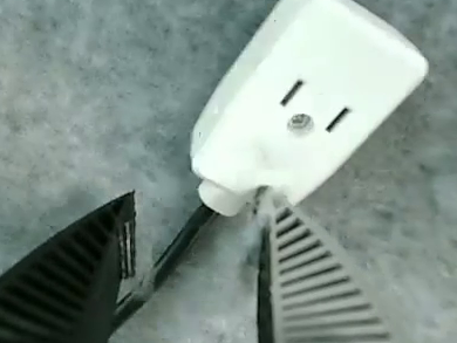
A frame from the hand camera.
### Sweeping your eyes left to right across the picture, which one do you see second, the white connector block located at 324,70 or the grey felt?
the white connector block

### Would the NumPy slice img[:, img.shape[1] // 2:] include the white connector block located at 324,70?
yes

